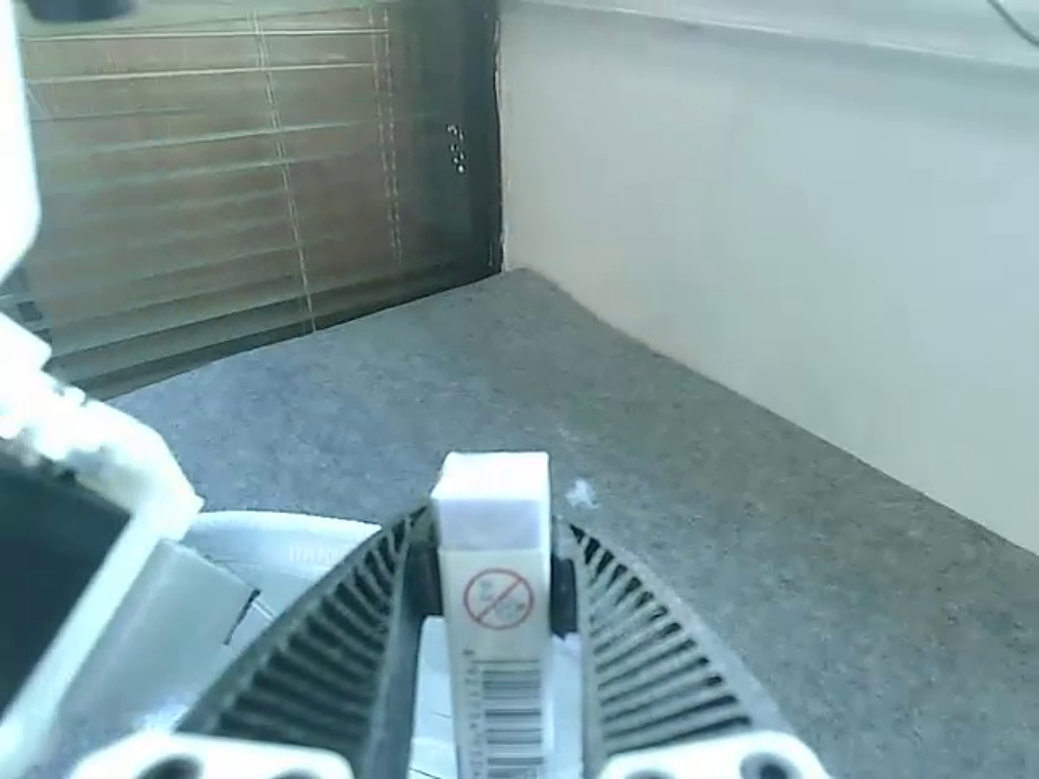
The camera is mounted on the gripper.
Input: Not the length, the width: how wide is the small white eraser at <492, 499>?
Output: 1.8 cm
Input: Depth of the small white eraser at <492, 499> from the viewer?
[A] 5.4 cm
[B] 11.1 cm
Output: [B] 11.1 cm
